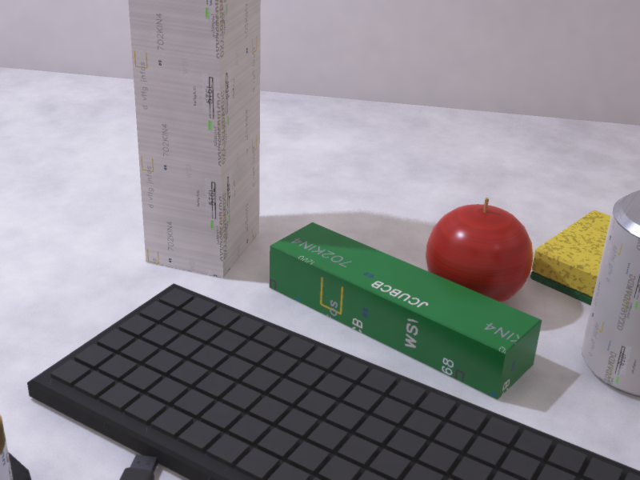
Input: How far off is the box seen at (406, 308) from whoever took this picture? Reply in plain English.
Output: About 563 mm from the camera.
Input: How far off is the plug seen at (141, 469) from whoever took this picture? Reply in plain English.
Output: About 471 mm from the camera.
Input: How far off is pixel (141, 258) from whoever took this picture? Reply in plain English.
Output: About 669 mm from the camera.
